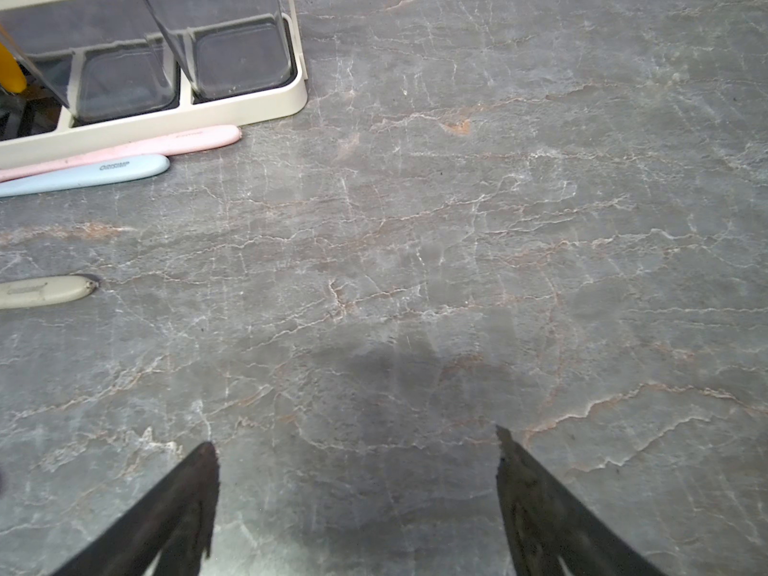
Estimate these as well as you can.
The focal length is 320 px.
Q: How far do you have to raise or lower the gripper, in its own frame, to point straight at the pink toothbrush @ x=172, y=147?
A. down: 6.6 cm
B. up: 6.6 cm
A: B. up: 6.6 cm
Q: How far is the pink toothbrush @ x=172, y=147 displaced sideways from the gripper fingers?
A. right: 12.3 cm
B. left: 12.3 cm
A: B. left: 12.3 cm
